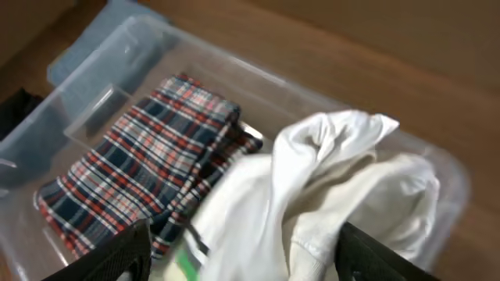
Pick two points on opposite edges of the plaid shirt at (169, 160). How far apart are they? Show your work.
Physical span ≈ 22.7 cm
Edge pixels: (70, 249), (234, 104)
Span in pixels = √((234 − 70)² + (249 − 104)²) = 219 px
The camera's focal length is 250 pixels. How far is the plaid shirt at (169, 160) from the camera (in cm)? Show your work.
Distance = focal length × physical span / span in pixels = 250 × 22.7 / 219 = 25.9 cm
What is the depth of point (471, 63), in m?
0.305
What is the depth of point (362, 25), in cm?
37.2
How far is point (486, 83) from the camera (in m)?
0.305
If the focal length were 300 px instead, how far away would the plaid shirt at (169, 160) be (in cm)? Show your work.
Distance = focal length × physical span / span in pixels = 300 × 22.7 / 219 = 31.1 cm
